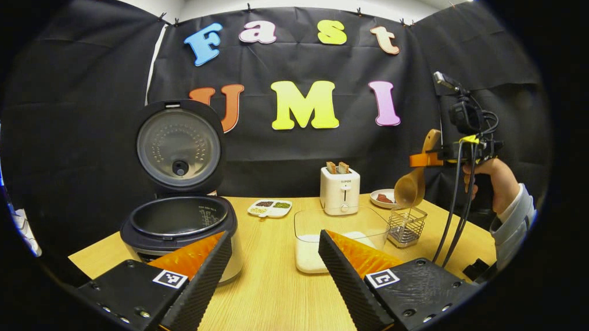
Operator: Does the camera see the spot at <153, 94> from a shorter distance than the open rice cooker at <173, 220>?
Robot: No.
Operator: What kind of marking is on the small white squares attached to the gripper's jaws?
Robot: A black-and-white square code pattern
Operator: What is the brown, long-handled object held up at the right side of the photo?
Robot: It is a wooden ladle or large spoon.
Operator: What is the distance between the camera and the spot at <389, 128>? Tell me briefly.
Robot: I'd say 87.4 cm.
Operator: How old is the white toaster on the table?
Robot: The photo can't show how old the toaster is.
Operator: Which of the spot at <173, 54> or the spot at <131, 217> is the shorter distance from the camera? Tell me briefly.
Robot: Looks like the spot at <131, 217>.
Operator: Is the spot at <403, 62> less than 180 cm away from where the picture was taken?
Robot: Yes.
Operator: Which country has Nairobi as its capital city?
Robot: Nairobi is the capital of Kenya.
